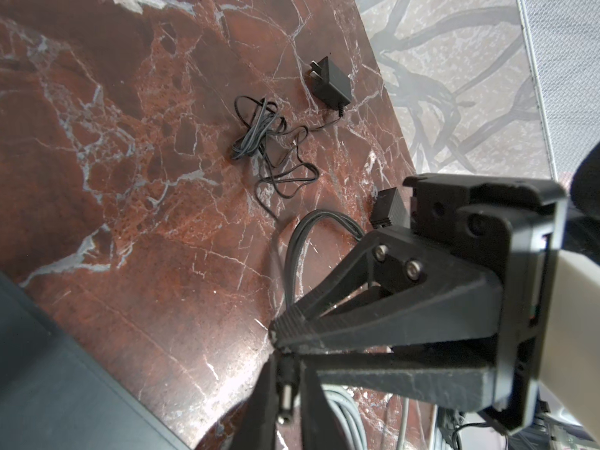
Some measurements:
(1) Along whichever side is longest, how long is the plug (mm)?
Solution: 63 mm
(2) Judging by the image, how wide do you think the plug is (mm)?
Solution: 44 mm
